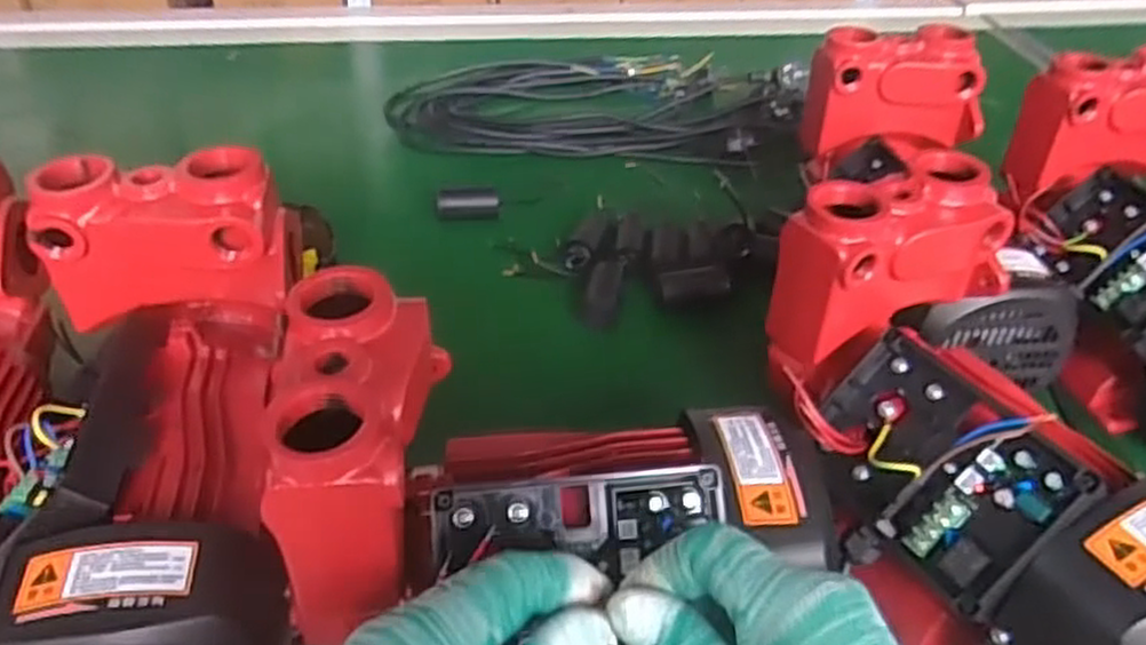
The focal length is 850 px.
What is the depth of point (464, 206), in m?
0.774
